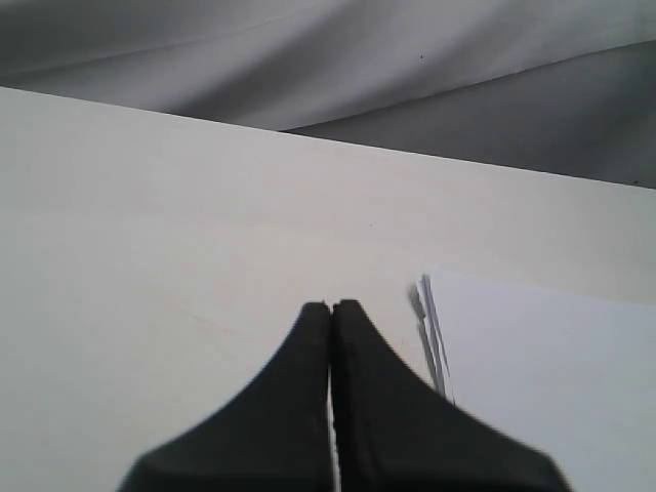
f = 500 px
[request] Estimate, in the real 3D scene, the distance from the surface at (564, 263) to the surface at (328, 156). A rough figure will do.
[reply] 301 millimeters.
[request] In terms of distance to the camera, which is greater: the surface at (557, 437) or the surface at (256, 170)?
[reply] The surface at (256, 170).
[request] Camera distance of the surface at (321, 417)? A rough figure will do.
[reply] 69 millimeters.
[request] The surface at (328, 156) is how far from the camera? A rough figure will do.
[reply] 649 millimeters.
